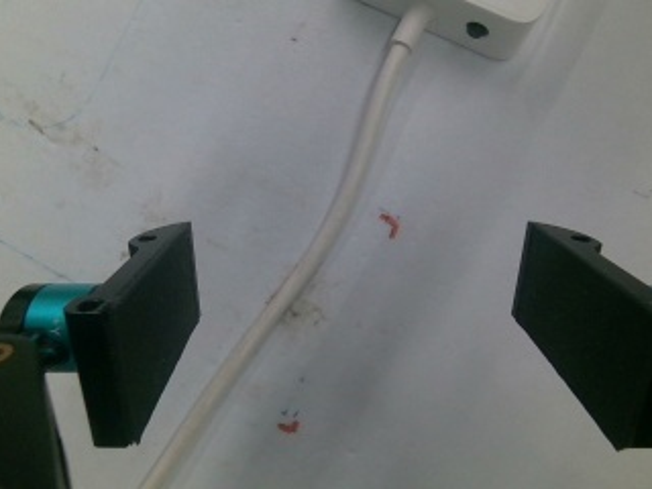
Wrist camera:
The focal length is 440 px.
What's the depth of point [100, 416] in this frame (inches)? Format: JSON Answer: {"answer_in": 2.9}
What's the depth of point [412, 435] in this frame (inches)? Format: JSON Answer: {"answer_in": 7.3}
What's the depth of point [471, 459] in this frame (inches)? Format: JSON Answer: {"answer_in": 7.2}
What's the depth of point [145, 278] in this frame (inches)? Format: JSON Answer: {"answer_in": 3.3}
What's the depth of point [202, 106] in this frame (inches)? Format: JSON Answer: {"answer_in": 7.9}
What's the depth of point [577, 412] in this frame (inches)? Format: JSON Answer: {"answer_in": 7.0}
